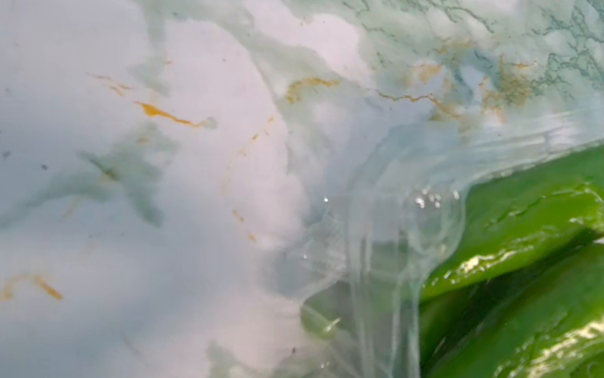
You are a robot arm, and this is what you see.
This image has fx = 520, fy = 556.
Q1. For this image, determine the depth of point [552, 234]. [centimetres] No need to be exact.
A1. 13

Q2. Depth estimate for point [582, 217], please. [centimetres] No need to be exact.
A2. 13

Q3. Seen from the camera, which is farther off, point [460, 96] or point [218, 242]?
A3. point [460, 96]

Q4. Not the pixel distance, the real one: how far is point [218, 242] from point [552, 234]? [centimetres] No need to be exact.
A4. 8

